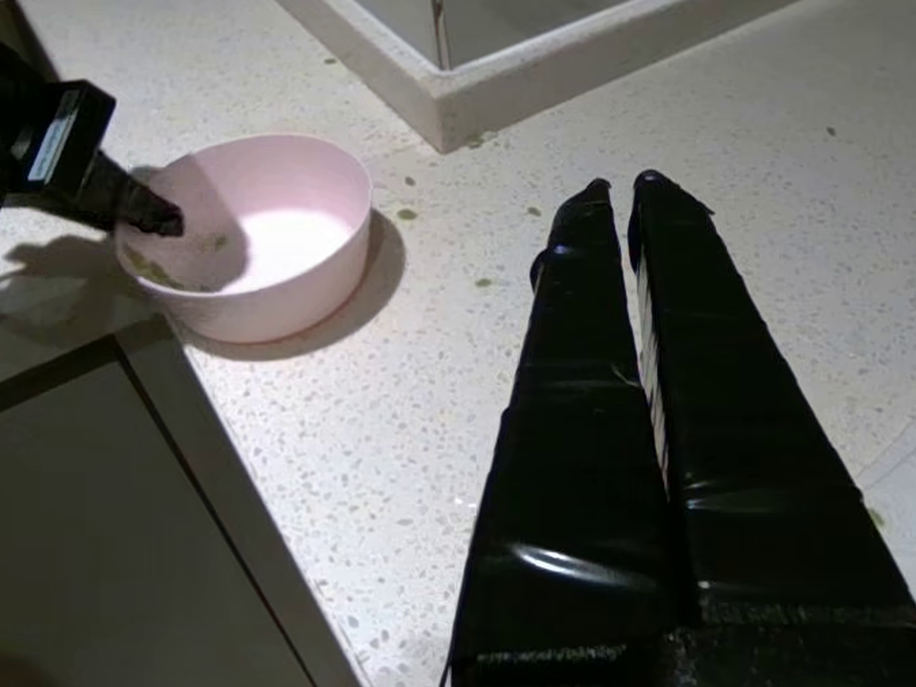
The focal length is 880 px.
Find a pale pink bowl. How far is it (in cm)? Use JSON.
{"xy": [294, 170], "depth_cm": 47.3}
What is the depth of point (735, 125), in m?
0.54
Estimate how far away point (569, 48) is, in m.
0.54
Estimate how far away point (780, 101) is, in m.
0.56
